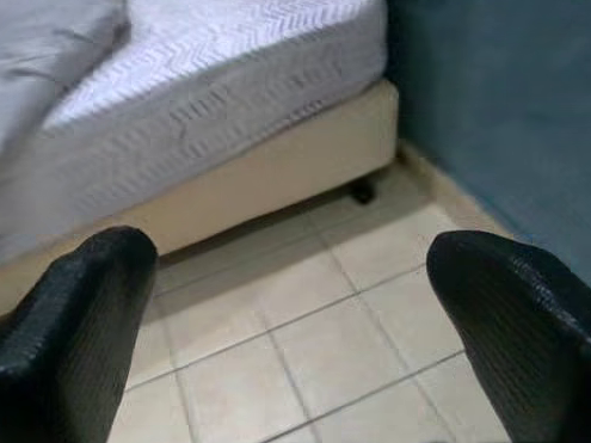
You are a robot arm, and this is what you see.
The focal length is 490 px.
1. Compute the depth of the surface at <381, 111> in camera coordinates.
36.5 inches
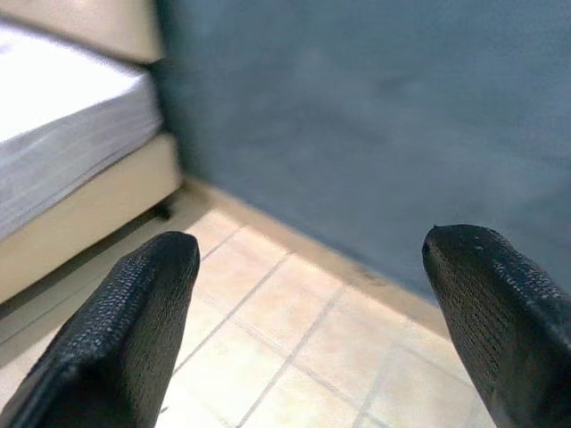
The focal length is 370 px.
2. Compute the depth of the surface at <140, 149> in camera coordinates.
36.8 inches
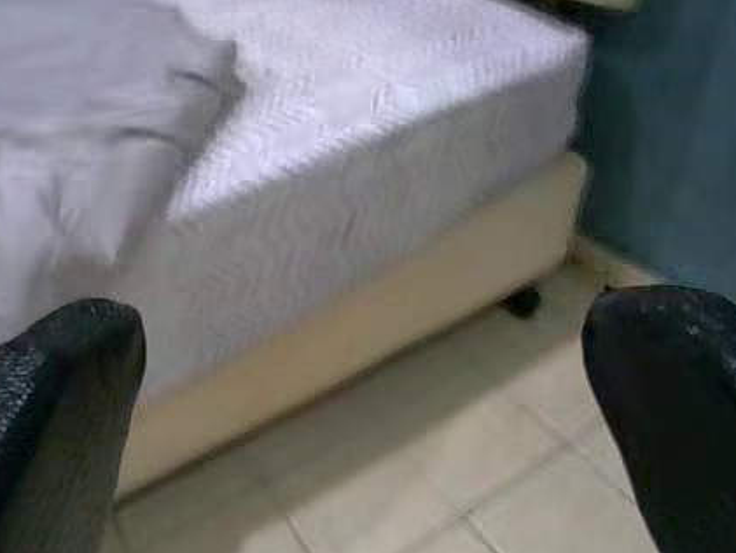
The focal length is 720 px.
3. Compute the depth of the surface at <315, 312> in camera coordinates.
32.6 inches
